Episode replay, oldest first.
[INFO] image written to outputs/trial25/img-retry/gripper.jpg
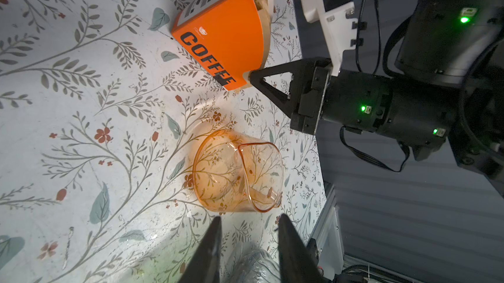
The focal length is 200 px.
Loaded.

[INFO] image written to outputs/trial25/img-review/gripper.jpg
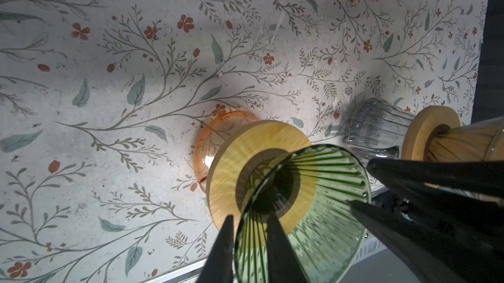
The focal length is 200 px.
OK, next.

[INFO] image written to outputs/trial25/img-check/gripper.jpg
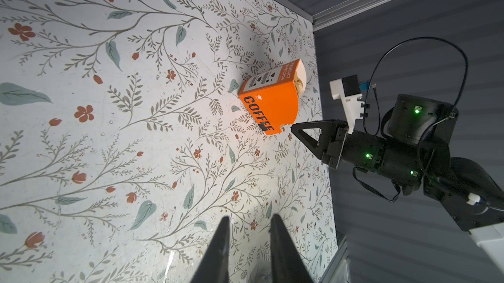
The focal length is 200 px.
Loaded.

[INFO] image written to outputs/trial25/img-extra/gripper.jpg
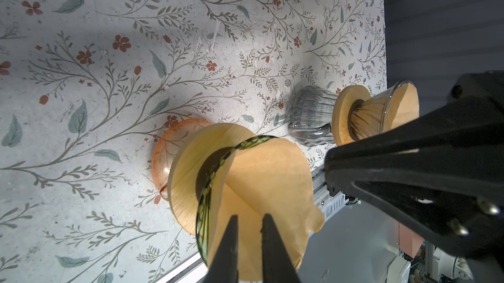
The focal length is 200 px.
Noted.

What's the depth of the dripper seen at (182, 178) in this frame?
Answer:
around 16.1cm
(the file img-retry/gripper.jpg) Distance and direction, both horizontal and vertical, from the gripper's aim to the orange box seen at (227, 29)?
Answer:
left by 2.1cm; up by 6.9cm
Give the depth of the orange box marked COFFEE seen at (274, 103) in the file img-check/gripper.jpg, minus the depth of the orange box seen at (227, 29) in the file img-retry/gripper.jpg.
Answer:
13.7cm
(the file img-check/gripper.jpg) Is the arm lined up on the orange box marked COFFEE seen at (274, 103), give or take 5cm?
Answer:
no
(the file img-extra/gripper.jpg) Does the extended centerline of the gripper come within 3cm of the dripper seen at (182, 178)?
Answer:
no
